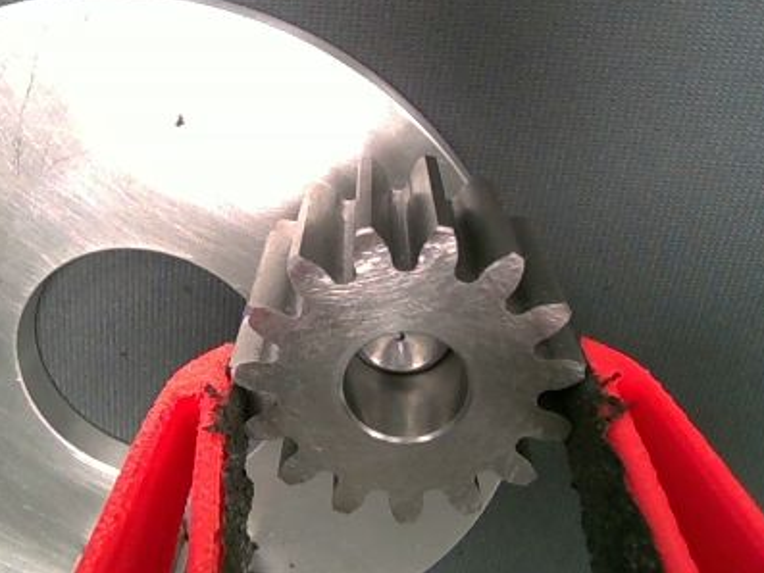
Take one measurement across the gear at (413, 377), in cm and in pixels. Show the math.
Physical size: about 4.6 cm
Endpoints: (314, 186), (480, 505)
Apparent size = sqrt((480 - 314)^2 + (505 - 186)^2) = 360 px
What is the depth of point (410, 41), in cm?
11.5
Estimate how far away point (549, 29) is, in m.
0.113
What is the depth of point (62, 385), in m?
0.141
